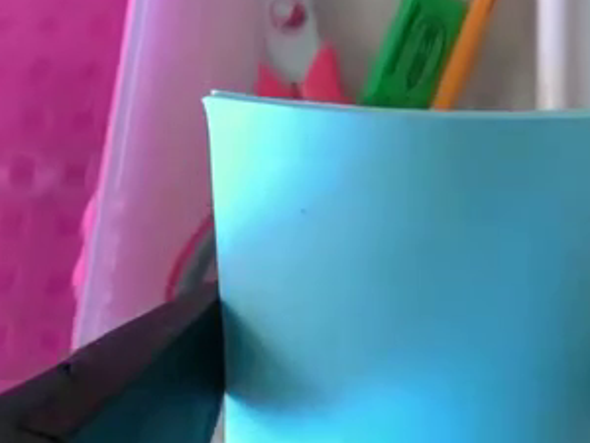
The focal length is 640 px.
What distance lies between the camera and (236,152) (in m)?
0.087

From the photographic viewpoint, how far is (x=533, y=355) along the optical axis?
3.19 inches

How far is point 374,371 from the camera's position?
83mm

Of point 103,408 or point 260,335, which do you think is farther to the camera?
point 260,335

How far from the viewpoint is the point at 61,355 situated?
0.597 ft

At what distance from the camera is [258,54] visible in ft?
0.629

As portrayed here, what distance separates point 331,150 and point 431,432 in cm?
3.9

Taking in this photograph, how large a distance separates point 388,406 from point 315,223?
2.6 centimetres

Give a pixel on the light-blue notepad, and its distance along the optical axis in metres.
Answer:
(429, 327), 0.080 metres

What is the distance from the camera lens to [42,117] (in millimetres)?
198

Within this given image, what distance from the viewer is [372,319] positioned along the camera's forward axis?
8.1cm

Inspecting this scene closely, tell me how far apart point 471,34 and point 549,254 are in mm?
114

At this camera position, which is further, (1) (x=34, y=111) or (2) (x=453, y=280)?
(1) (x=34, y=111)

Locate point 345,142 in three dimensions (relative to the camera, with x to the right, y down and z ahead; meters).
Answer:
(0.006, -0.009, 0.076)

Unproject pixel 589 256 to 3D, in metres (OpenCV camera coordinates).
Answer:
(0.039, 0.005, 0.080)

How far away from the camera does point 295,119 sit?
7.9 cm

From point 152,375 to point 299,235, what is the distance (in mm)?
24
